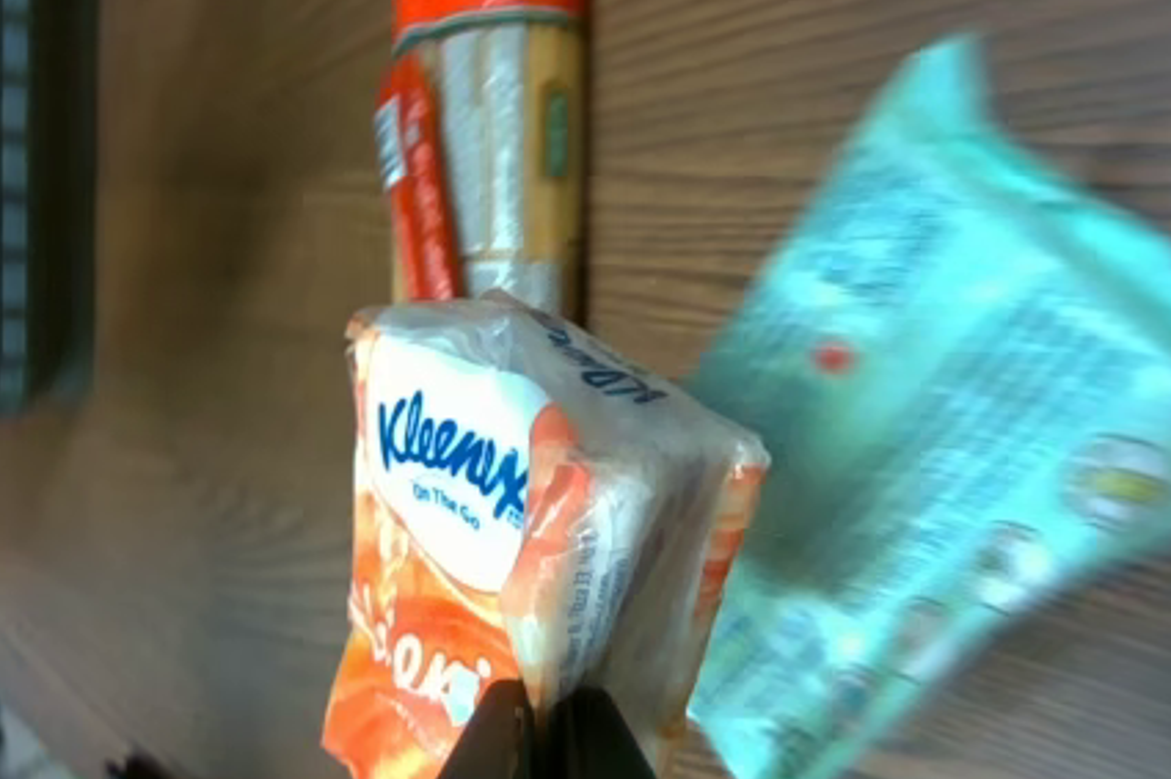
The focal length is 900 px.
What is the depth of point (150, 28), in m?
0.536
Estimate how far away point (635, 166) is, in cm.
30.1
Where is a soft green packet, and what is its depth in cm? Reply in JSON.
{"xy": [1004, 381], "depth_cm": 12.5}
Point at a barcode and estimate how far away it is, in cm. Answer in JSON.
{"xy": [387, 114], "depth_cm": 32.6}
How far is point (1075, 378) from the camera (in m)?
0.118
